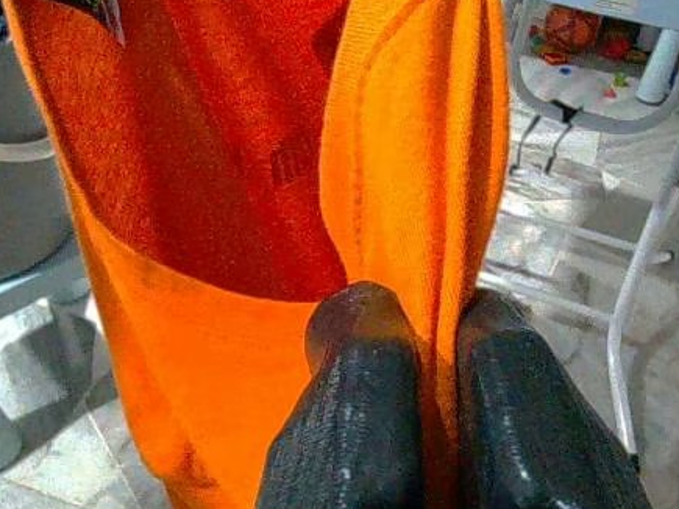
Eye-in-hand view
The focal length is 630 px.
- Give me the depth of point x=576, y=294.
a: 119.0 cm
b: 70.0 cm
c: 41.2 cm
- a
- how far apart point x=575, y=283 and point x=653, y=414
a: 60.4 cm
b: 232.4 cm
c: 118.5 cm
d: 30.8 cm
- d
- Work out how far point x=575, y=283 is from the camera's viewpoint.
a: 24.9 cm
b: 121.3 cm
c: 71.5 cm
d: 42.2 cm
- b
